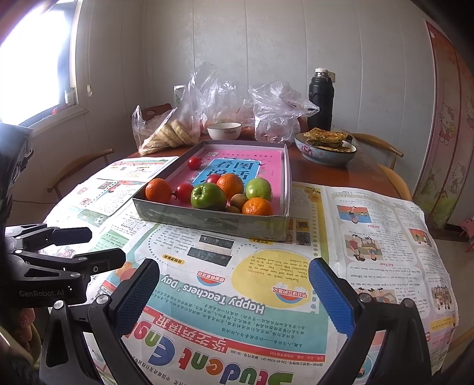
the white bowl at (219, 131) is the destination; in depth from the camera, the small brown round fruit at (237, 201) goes farther
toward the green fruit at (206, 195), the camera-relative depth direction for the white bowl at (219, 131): closer
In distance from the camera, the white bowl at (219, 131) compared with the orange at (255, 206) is farther.
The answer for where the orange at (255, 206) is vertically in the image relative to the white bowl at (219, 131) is down.
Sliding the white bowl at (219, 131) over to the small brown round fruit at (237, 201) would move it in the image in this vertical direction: down.
